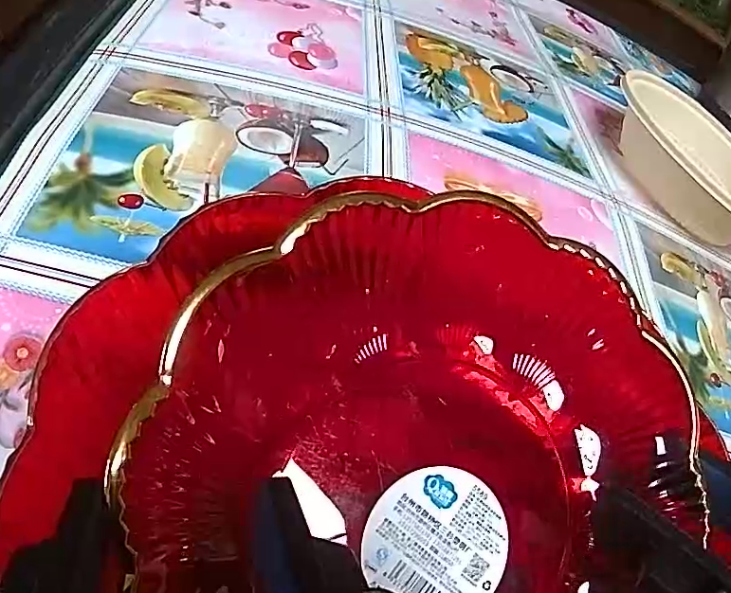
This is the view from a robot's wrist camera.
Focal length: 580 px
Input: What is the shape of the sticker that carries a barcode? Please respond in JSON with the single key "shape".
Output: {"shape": "round"}
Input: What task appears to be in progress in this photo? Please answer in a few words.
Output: Handling red scalloped plates with a gripper.
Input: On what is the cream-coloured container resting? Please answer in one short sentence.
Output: The cream-coloured container is resting on the patterned tablecloth.
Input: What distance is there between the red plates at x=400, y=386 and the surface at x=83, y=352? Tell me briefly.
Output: Roughly 3.5 inches.
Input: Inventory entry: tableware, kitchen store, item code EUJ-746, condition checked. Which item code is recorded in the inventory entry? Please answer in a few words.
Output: EUJ-746
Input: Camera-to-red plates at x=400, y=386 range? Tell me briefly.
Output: Depth: 6.5 inches.
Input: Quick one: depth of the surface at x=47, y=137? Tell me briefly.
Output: Maybe 8.3 inches.
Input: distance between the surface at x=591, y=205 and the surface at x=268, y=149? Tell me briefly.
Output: It's about 7.2 inches.
